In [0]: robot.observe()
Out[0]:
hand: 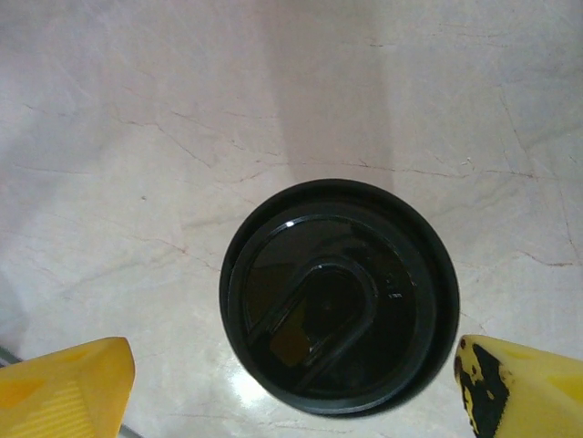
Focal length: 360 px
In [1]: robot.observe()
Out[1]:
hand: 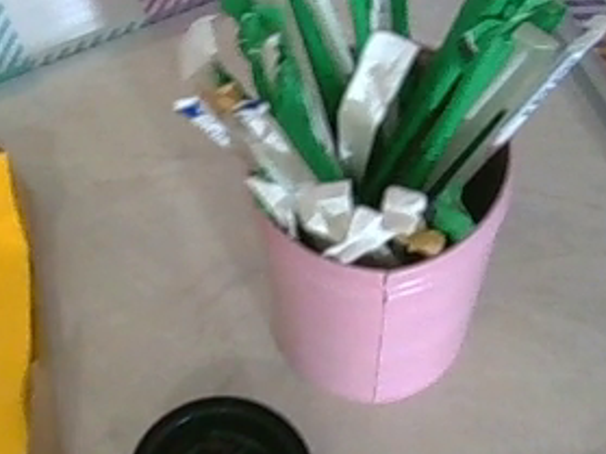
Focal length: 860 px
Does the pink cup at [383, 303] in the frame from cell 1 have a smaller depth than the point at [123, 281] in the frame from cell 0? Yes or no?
no
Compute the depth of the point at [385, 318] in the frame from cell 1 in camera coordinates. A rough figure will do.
36 cm
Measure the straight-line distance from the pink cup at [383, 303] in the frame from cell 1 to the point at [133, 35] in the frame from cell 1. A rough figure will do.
35 cm
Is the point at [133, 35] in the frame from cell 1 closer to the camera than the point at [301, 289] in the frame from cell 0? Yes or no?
no
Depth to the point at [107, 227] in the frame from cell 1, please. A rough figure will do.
52 cm
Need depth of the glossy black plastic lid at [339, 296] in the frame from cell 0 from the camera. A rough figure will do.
12 cm
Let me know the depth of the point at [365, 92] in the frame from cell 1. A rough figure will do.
28 cm
